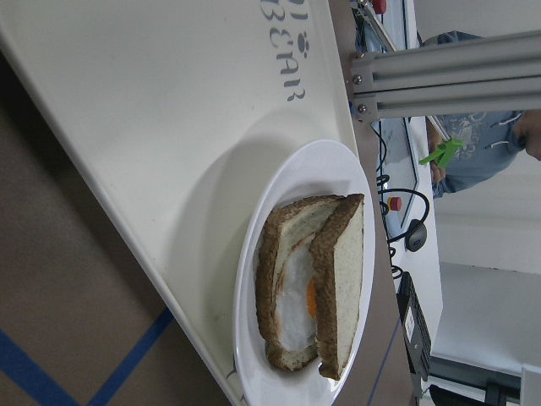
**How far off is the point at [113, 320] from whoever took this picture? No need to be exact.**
0.20m

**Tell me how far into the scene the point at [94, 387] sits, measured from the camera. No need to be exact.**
0.19m

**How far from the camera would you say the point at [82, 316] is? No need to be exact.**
0.18m

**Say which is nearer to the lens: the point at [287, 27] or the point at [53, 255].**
The point at [53, 255]

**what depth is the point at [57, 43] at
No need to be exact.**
0.16m

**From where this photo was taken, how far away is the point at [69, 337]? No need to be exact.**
0.18m

